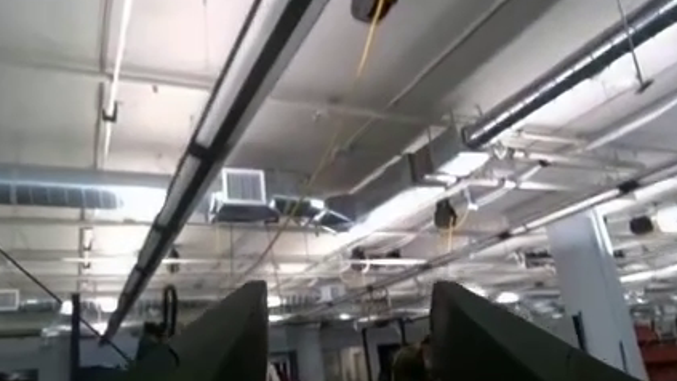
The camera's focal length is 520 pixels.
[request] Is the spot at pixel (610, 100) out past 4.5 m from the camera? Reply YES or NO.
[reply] NO
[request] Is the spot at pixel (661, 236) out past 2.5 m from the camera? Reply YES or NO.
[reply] YES
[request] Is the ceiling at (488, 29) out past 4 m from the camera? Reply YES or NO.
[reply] NO
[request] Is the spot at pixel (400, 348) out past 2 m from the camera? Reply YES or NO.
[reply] YES
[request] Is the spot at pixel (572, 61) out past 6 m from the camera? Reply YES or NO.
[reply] NO
